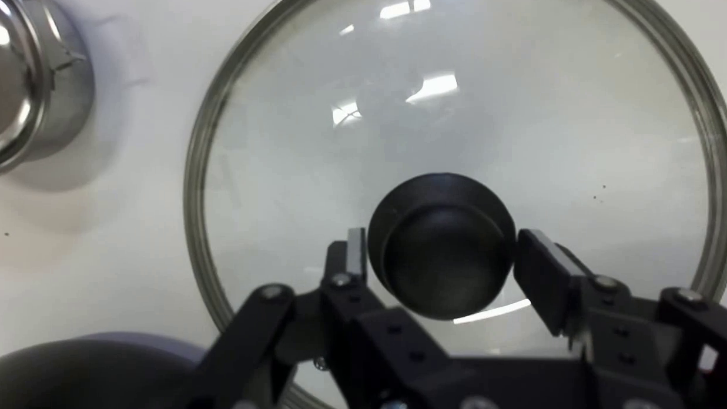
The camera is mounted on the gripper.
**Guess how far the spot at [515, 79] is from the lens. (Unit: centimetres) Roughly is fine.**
21 centimetres

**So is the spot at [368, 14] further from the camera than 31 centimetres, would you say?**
no

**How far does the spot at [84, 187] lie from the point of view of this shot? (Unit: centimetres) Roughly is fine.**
24 centimetres

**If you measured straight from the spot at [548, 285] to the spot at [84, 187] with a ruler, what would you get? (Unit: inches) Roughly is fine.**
9 inches

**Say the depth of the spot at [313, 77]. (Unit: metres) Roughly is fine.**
0.21 metres

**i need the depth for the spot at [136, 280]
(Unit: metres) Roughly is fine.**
0.25 metres

